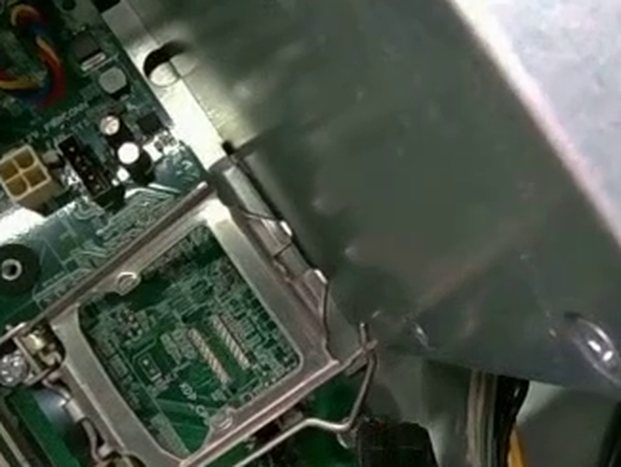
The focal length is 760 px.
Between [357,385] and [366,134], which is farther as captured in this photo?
[357,385]

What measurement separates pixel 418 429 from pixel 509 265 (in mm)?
99

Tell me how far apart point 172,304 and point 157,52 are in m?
0.066

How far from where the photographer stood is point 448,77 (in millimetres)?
50

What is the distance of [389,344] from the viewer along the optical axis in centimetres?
15.8

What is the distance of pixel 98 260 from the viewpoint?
0.180 m

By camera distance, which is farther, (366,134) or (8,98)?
(8,98)

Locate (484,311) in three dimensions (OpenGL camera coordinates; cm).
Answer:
(1.8, -0.8, -7.7)

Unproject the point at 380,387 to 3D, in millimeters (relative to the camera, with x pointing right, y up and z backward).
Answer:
(18, -39, -190)

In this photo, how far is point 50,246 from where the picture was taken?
0.589 feet

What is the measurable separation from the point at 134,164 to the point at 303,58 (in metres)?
0.104

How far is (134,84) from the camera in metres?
0.185

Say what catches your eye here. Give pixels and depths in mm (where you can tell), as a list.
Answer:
- thin wire lever [366,382]
- pale metal housing [517,88]: 43 mm

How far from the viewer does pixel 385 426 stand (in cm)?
15.4

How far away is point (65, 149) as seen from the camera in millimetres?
172

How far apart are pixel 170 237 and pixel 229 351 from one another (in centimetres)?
3.0

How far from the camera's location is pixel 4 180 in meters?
0.170

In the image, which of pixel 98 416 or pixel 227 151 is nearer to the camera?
pixel 98 416
